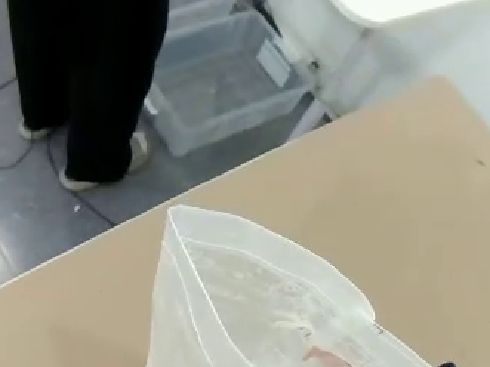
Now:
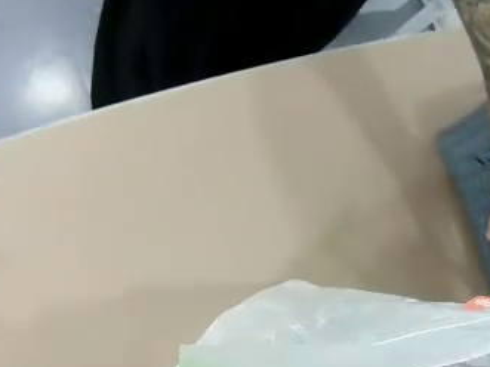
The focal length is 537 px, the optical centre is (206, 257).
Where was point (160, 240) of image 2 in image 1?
out of view
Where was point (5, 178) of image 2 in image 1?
out of view
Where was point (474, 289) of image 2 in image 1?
out of view
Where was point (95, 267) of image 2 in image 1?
out of view
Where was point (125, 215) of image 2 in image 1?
out of view
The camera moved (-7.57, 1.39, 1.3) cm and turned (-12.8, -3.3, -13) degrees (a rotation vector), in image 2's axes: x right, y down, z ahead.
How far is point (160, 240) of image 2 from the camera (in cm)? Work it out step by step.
Match in image 1: out of view, so can't triangulate
Depth by eye ≈ 40.1 cm
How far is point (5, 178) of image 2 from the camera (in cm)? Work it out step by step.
Match in image 1: out of view, so can't triangulate
Depth by eye ≈ 38.0 cm
